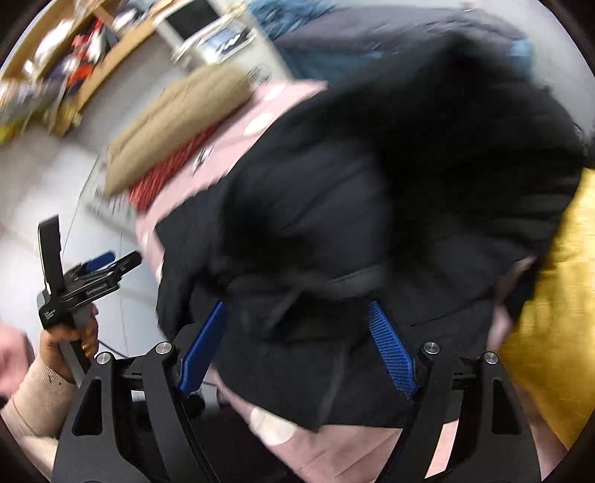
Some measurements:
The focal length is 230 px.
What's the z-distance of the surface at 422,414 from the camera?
Estimated at 0.038 m.
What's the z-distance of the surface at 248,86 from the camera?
Estimated at 0.532 m.
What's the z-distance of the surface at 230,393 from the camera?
Estimated at 0.244 m.
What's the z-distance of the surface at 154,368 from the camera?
Estimated at 0.056 m.
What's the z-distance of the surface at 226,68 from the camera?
Estimated at 0.498 m.
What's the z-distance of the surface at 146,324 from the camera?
Estimated at 0.770 m.
